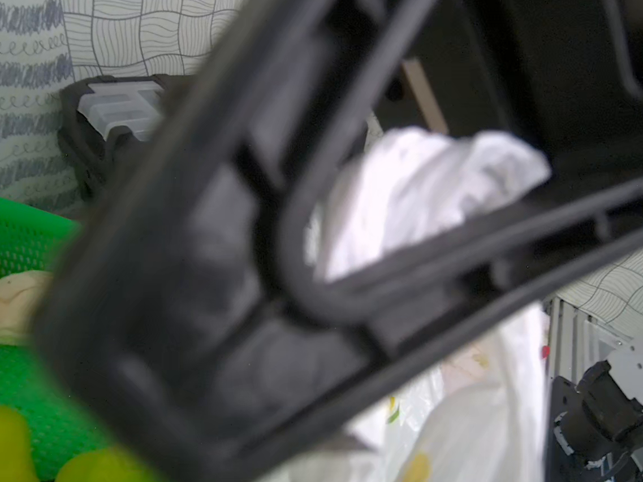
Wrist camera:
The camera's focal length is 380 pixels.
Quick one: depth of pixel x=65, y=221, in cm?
roughly 44.6 cm
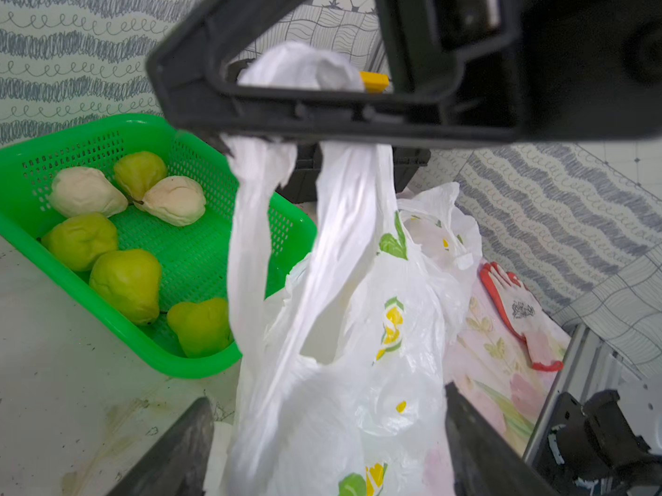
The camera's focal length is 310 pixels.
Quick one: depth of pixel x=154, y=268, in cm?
roughly 38.6 cm
